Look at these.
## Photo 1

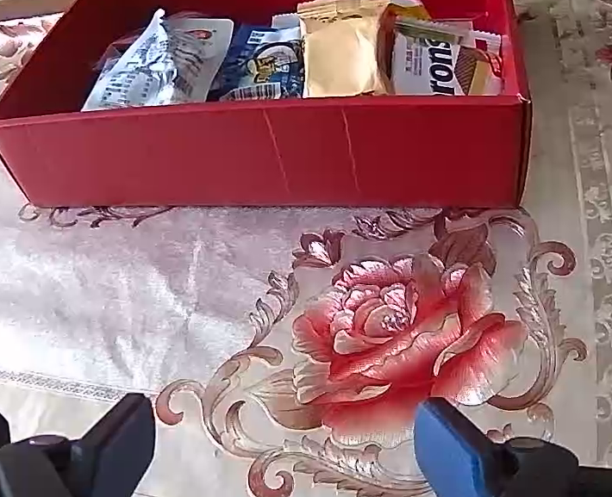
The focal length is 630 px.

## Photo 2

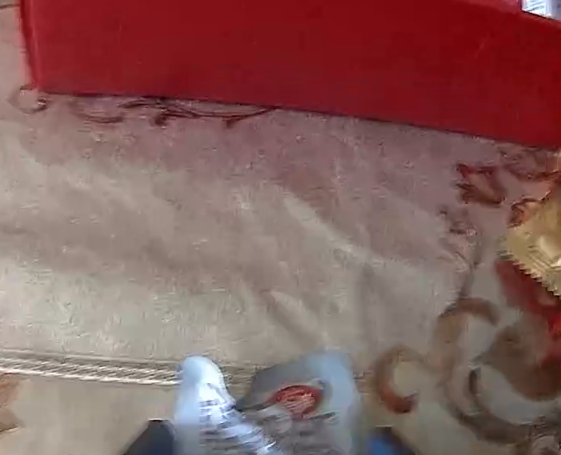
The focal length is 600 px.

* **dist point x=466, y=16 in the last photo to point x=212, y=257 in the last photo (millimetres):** 124
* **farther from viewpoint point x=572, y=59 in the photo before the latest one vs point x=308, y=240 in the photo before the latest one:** point x=572, y=59 in the photo before the latest one
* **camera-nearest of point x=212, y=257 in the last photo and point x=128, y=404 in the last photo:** point x=128, y=404 in the last photo
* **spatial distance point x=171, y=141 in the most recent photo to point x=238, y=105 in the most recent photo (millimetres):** 34
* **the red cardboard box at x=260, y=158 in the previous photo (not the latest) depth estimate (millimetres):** 305
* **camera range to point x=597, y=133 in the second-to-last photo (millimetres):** 324
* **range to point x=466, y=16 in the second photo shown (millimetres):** 199
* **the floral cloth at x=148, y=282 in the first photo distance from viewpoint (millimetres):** 318
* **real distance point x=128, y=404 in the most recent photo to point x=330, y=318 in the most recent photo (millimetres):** 70
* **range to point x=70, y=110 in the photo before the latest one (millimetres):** 388
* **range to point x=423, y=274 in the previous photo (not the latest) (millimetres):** 293
